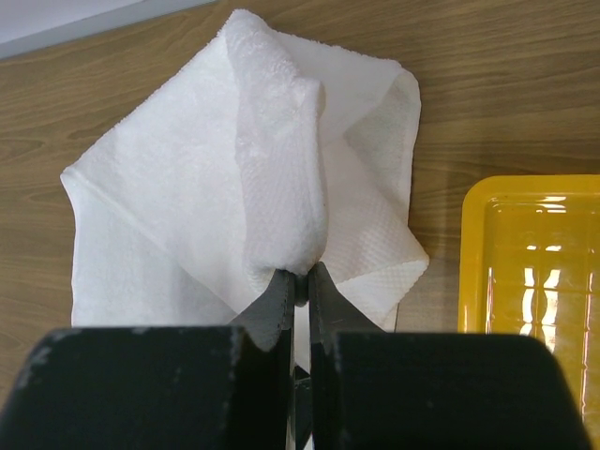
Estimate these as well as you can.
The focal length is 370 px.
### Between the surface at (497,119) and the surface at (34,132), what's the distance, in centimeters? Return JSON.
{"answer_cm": 56.6}

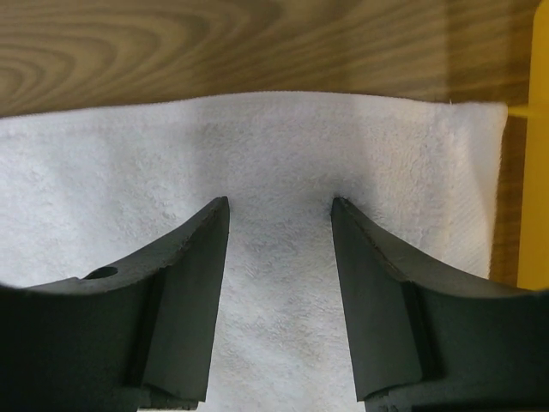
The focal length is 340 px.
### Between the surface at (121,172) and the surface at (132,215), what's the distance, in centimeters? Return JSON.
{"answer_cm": 2.4}

